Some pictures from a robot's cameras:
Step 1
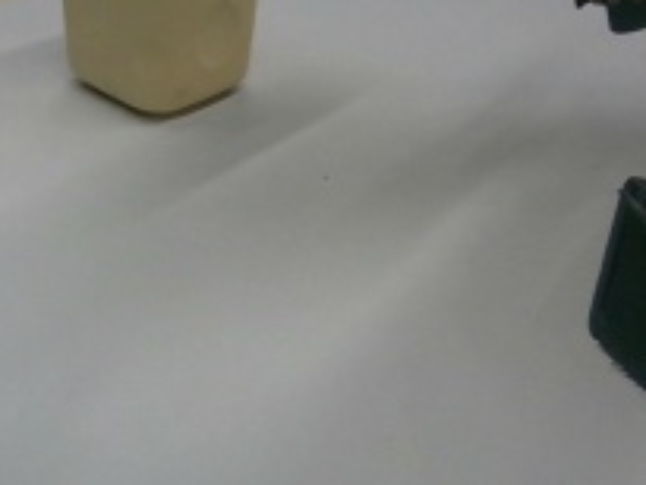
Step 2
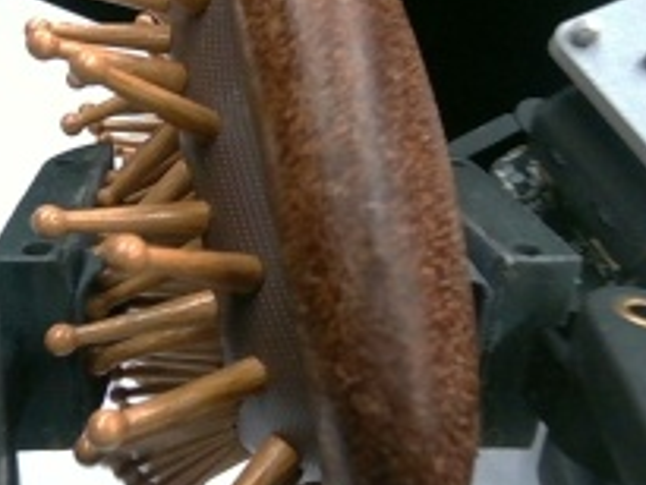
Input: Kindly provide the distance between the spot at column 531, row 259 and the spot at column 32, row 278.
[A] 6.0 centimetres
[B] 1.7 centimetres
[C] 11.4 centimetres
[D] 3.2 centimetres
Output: [A]
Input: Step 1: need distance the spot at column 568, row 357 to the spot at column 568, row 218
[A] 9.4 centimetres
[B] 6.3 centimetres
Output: [A]
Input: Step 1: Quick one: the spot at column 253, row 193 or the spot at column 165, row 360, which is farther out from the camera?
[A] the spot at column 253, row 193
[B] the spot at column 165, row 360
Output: [A]
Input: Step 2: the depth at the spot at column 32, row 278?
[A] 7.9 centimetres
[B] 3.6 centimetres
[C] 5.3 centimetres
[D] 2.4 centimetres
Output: [A]
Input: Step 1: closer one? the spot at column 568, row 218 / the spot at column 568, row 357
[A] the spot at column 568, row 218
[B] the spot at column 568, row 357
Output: [B]
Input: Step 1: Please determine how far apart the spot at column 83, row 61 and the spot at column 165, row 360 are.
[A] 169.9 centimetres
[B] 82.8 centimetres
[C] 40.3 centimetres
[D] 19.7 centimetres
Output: [D]
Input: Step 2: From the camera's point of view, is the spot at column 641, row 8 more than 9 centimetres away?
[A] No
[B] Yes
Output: [B]
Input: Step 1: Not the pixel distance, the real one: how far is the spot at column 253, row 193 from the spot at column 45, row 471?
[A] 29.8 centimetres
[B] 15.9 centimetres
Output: [B]
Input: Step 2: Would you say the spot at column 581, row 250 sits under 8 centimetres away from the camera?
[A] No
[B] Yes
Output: [A]
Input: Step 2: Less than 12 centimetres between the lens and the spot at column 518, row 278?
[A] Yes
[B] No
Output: [A]
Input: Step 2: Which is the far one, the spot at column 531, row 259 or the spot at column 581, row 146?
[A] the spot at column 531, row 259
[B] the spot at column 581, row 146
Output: [B]
